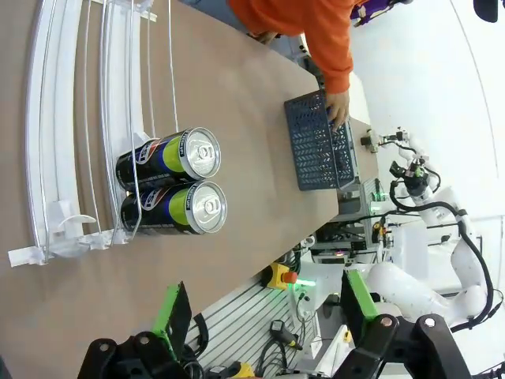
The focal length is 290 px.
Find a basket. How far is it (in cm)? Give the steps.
Location: (323, 153)
Endpoints: (312, 92), (329, 188)
Apparent size = √((329 - 312)² + (188 - 92)²) = 97 px
True size ≈ 27.8 cm
Distance from the camera = focal length × true size / apparent size = 290 × 27.8 / 97 = 83.1 cm
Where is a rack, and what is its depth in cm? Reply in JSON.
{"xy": [57, 219], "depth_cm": 27.5}
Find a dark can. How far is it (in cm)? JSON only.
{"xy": [185, 157], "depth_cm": 27.8}
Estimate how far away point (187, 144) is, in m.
0.282
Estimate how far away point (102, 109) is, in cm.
34.3
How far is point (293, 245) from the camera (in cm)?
78.4
